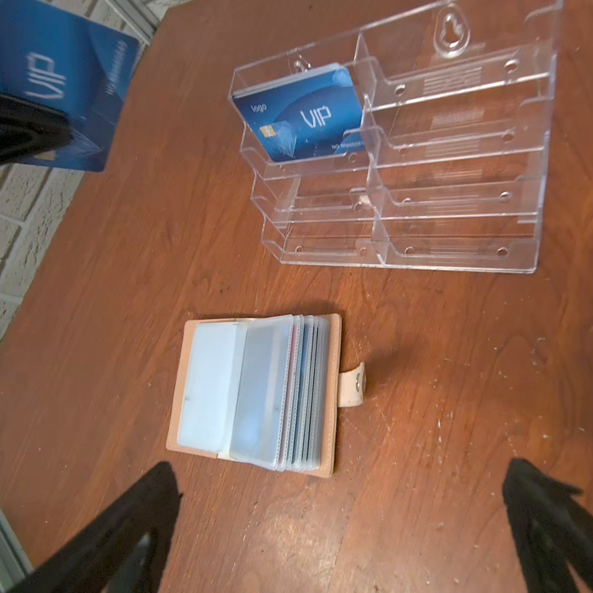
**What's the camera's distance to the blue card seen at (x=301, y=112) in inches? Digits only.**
8.8

